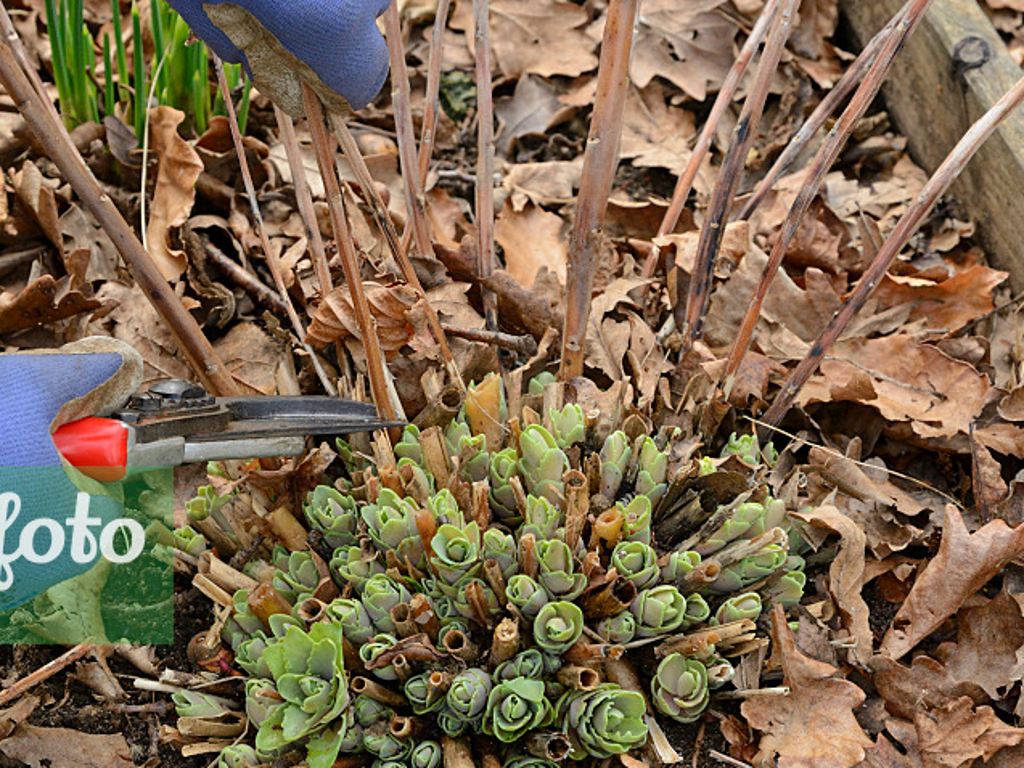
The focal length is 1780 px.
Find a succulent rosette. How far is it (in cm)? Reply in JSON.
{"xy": [306, 693], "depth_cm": 50.3}
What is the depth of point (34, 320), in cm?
61.2
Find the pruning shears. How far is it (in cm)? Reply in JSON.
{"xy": [102, 439], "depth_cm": 47.9}
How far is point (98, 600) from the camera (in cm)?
55.6
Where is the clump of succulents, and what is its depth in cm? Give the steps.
Position in the image: (502, 606)
Edges: (245, 701), (783, 508)
Span in pixels = √((783 - 245)² + (701 - 508)²) = 572 px
Actual span ≈ 16.8 cm
Depth = focal length · actual span / span in pixels = 1780 · 16.8 / 572 = 52.3 cm
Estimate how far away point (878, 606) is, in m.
0.573
